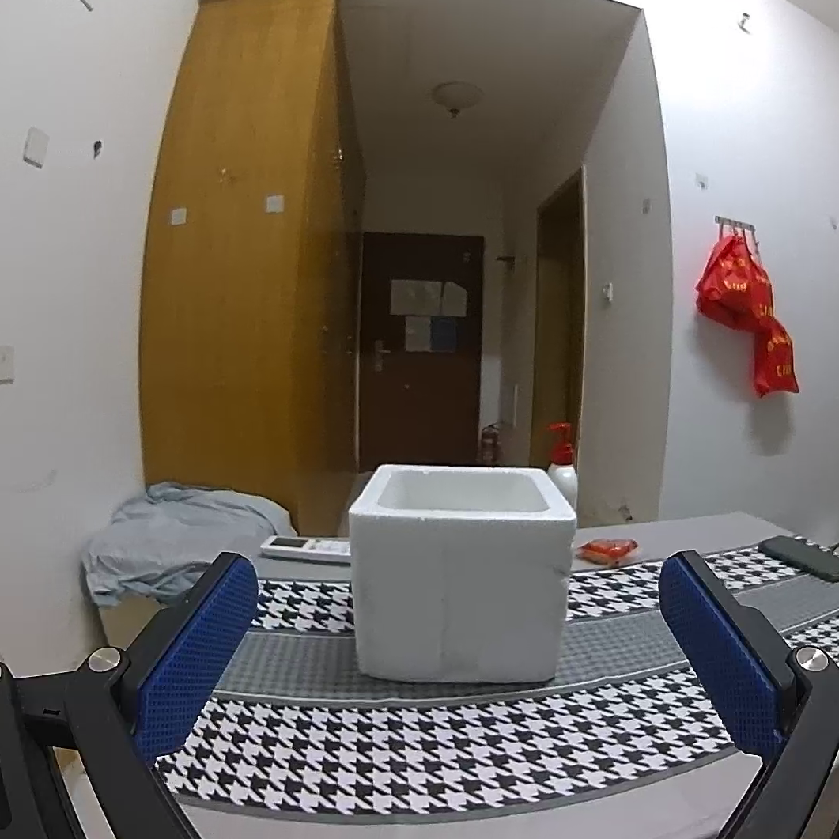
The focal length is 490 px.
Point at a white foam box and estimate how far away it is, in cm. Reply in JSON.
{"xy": [459, 556], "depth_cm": 36.4}
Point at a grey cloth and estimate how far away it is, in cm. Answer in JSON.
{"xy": [160, 538], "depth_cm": 116.9}
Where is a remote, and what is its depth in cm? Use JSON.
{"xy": [301, 549], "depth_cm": 63.1}
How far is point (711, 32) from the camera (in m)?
1.43
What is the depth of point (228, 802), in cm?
21.5
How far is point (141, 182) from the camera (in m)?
1.27
